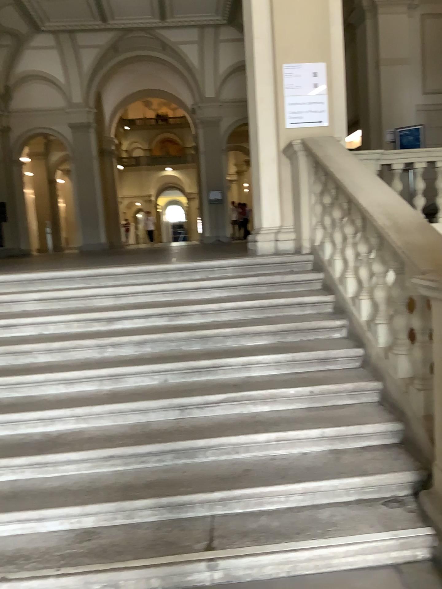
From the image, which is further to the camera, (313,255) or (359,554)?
(313,255)

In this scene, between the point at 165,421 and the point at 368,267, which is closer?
the point at 165,421

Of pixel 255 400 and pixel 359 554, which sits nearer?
pixel 359 554

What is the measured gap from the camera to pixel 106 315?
388 cm

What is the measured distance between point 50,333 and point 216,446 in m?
1.62

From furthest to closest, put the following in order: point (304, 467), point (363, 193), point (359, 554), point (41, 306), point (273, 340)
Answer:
1. point (41, 306)
2. point (273, 340)
3. point (363, 193)
4. point (304, 467)
5. point (359, 554)

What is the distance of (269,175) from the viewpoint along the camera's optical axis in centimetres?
497

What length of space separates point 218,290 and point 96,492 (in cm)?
198

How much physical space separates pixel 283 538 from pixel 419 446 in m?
0.94

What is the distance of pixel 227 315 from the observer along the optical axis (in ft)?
12.5

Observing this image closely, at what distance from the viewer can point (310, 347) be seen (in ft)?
11.5

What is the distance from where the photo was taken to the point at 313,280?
4.23 meters

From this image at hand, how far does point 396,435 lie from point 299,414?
55 cm

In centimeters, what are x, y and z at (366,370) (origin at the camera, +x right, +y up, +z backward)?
(98, -55, -329)

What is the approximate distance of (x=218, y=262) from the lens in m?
4.49

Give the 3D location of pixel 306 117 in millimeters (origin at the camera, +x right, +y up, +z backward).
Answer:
(867, 1718, -4949)

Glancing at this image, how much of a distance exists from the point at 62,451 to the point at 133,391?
585 mm

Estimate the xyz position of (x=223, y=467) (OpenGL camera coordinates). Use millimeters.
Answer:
(18, -958, -2631)

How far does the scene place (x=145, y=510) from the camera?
2.43 meters

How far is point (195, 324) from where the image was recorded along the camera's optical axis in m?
3.74

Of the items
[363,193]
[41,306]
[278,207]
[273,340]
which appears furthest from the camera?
[278,207]

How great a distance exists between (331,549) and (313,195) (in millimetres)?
3032

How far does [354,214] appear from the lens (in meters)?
3.49
